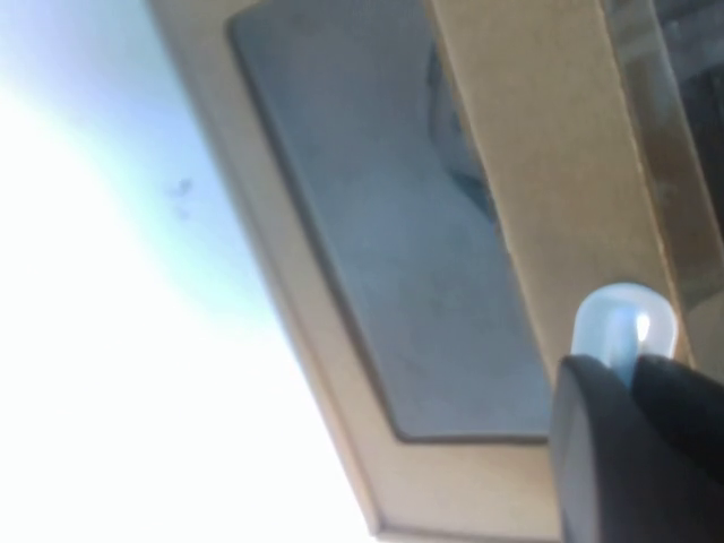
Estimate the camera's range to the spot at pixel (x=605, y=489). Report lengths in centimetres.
8
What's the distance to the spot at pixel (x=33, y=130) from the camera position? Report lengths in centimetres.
23
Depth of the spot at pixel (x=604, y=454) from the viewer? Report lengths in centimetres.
8
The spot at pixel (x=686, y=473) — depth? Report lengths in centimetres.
8
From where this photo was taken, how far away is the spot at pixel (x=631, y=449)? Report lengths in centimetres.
8
